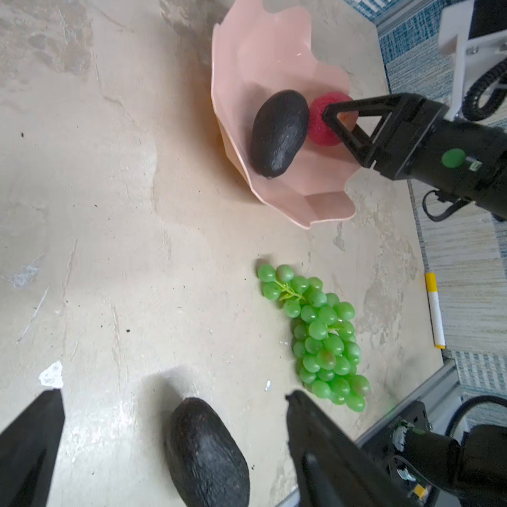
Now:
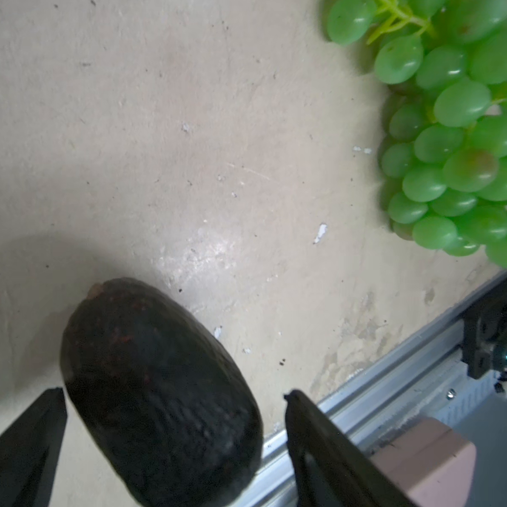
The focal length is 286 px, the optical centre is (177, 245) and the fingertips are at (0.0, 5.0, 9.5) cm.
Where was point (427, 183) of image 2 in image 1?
[312, 363]
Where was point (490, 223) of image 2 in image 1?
[341, 386]
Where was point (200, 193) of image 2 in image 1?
[214, 360]
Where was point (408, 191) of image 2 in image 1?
[305, 366]
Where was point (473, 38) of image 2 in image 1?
[317, 306]
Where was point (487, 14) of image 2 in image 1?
[319, 299]
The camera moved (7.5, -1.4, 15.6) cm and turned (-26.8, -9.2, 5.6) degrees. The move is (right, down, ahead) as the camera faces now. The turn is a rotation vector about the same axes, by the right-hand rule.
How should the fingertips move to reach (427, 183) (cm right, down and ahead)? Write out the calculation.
Match in image 1: (312, 363)
Lens distortion: small
Without the rotation = (312, 363) rotated by (26.8, 9.2, -5.6) degrees = (367, 211)
Parallax in x = 367 - 427 = -60 px
Pixels from centre = 367 - 177 = 190 px
Depth = (focal length * move right - pixels from centre * move ahead) / parallax = (286 * 7.5 - 190 * 15.6) / (-60) = (2145 - 2964) / (-60) = -819 / (-60) = 13.7 cm
Right of the camera ~ 12.0 cm
Down from the camera ~ -2.8 cm
Offset = (right, down, depth) - fingertips = (12.0, -2.8, 13.7) - (0.0, 5.0, 9.5) = (12.0, -7.8, 4.2) cm
Between the fingers? no
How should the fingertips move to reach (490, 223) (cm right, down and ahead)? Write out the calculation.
Match in image 1: (341, 386)
Lens distortion: small
Without the rotation = (341, 386) rotated by (26.8, 9.2, -5.6) degrees = (395, 230)
Parallax in x = 395 - 490 = -95 px
Pixels from centre = 395 - 177 = 218 px
Depth = (focal length * move right - pixels from centre * move ahead) / parallax = (286 * 7.5 - 218 * 15.6) / (-95) = (2145 - 3400.8) / (-95) = -1255.8 / (-95) = 13.2 cm
Right of the camera = (x - centre x) * depth / focal length = (490 - 177) * 13.2 / 286 = 14.4 cm
Down from the camera = (y - centre y) * depth / focal length = (223 - 245) * 13.2 / 286 = -1.0 cm
Offset = (right, down, depth) - fingertips = (14.4, -1.0, 13.2) - (0.0, 5.0, 9.5) = (14.4, -6.0, 3.7) cm
Between the fingers? no
